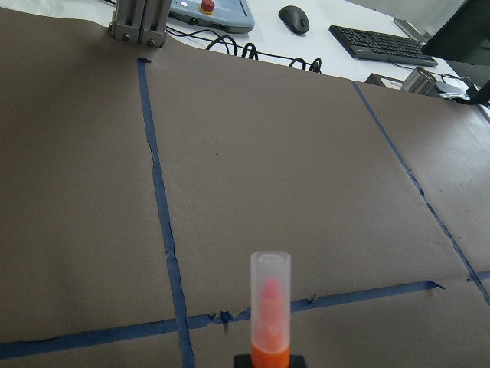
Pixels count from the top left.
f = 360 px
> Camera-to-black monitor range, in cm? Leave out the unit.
85.6
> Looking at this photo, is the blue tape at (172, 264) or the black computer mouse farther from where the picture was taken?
black computer mouse
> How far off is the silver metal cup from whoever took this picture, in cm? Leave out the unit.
80.4
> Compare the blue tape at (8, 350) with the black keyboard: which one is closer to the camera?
blue tape
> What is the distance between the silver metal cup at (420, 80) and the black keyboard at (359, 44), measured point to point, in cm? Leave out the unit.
30.7
